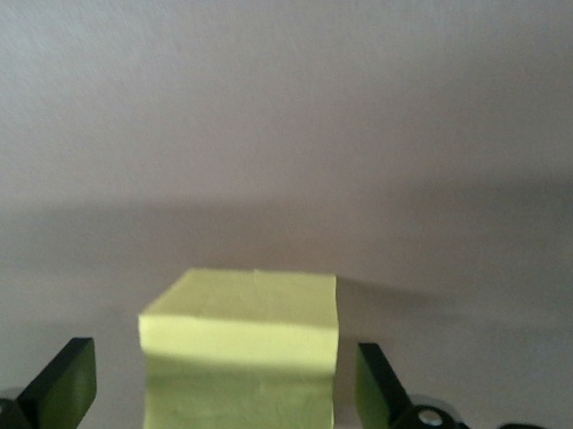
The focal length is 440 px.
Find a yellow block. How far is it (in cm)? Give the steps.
Location: (239, 343)
Endpoints: (146, 367), (335, 367)
Apparent span = 335 - 146 = 189 px
Actual span ≈ 6.0 cm
Depth = focal length · actual span / apparent span = 440 · 6.0 / 189 = 14.0 cm
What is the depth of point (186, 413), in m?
0.140
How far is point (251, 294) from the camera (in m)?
0.162
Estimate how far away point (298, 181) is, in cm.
18.4
